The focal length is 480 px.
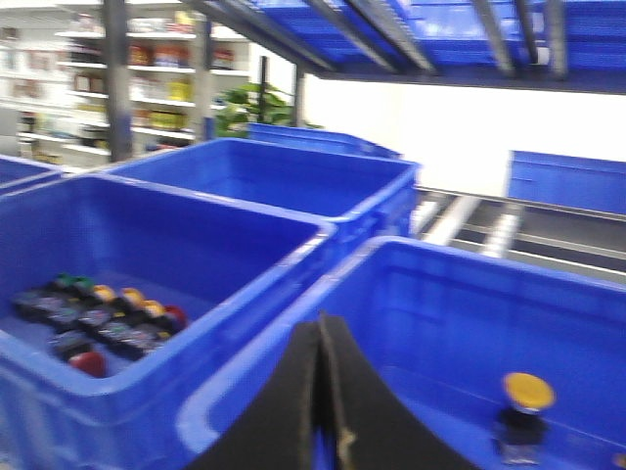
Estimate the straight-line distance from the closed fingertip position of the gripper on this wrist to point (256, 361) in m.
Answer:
0.210

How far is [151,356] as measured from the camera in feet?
1.066

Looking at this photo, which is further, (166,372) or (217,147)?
(217,147)

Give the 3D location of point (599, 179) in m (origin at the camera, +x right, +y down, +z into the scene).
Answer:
(0.665, -0.107, 1.139)

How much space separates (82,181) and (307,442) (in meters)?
0.730

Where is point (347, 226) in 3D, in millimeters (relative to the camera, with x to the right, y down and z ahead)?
(36, 2, 549)

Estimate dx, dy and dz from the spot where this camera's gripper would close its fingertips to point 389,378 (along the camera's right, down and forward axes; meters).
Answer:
(0.078, 0.133, 0.400)

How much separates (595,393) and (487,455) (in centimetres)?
11.2

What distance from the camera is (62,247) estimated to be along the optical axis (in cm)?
69.7

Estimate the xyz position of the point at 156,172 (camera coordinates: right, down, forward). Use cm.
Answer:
(-26.9, -8.8, 81.0)

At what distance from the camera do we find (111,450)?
310mm

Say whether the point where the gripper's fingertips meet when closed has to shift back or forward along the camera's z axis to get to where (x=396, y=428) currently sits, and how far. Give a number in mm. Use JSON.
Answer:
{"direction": "back", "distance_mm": 46}

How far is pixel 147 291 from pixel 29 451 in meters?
0.343

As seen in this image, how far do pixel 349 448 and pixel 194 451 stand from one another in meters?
0.205

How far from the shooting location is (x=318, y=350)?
9.8 centimetres

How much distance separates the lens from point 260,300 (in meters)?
0.404

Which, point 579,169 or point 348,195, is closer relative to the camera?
point 348,195

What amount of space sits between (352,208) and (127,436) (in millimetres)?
594

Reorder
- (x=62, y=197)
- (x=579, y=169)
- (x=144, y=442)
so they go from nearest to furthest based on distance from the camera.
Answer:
1. (x=144, y=442)
2. (x=62, y=197)
3. (x=579, y=169)

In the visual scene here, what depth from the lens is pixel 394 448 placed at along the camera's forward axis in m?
0.065

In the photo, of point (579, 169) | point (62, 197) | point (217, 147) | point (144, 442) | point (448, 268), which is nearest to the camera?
point (144, 442)

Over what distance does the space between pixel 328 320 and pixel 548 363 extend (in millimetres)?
410

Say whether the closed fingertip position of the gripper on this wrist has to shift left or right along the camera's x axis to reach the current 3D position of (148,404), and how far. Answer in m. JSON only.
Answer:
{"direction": "left", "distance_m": 0.111}

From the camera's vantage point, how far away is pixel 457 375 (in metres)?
0.499

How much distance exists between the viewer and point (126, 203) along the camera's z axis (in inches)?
26.51

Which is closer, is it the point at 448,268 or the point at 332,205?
the point at 448,268

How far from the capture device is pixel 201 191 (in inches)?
35.63
